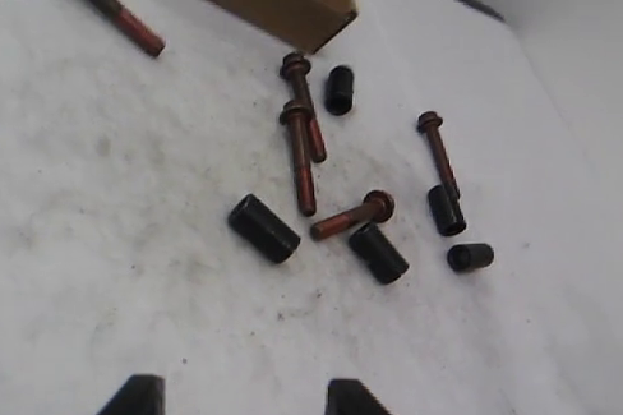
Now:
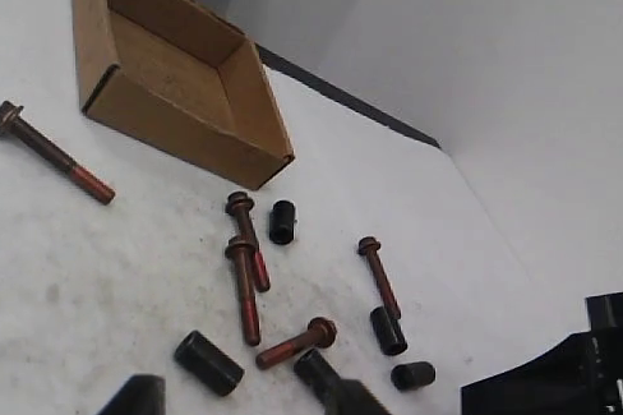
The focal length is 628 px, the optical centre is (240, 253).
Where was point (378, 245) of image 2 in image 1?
[439, 121]
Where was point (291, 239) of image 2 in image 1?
[349, 109]
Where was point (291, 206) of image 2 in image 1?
[350, 73]
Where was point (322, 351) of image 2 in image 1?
[379, 226]
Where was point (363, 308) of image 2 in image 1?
[421, 186]
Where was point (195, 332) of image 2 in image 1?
[251, 196]
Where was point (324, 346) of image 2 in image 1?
[381, 221]
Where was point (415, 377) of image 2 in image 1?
[472, 258]
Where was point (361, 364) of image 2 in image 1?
[418, 243]
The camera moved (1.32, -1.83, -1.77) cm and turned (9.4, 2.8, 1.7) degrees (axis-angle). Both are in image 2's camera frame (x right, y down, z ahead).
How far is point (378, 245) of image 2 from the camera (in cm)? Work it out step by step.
Same point in image 1: (439, 121)
Lens distortion: small
Without the rotation = (439, 121) rotated by (-9.4, -2.8, -1.7) degrees = (400, 222)
Parallax in y = 222 − 245 = -23 px
Pixels from centre = 222 − 253 = -31 px
Depth = (focal length × move down − pixels from centre × move ahead) ÷ parallax = (628 × (-1.83) − (-31) × (-1.77)) ÷ (-23) = (-1149.24 − 54.87) ÷ (-23) = -1204.11 ÷ (-23) = 52.4 cm
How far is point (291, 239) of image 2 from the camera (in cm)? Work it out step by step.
Same point in image 1: (349, 109)
Lens distortion: small
Without the rotation = (349, 109) rotated by (-9.4, -2.8, -1.7) degrees = (313, 212)
Parallax in y = 212 − 239 = -27 px
Pixels from centre = 212 − 253 = -41 px
Depth = (focal length × move down − pixels from centre × move ahead) ÷ parallax = (628 × (-1.83) − (-41) × (-1.77)) ÷ (-27) = (-1149.24 − 72.57) ÷ (-27) = -1221.81 ÷ (-27) = 45.3 cm
